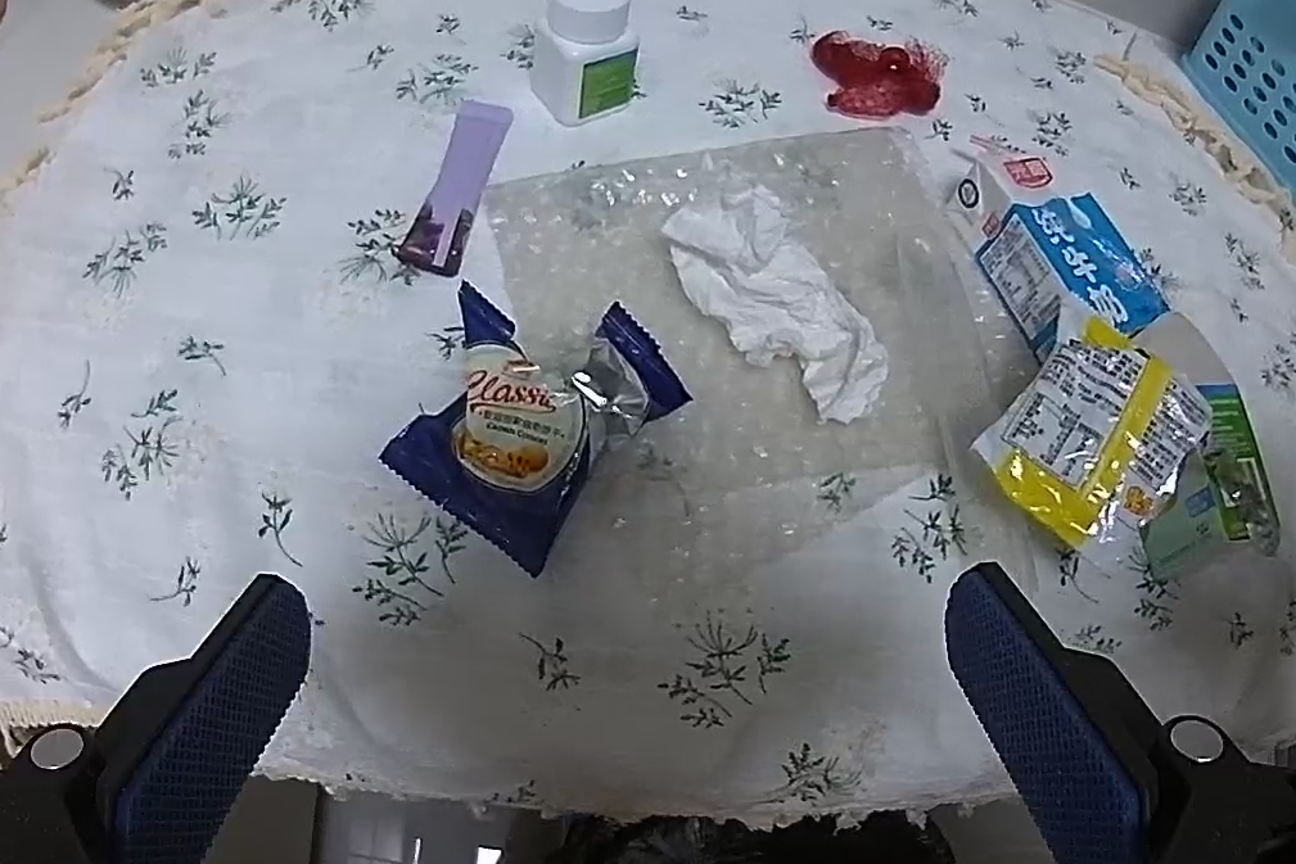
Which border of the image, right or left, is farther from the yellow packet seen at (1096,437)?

Left

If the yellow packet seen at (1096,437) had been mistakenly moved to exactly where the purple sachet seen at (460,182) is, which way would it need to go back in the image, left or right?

Right

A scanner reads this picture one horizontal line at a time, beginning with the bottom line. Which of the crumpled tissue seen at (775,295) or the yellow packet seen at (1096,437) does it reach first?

The yellow packet

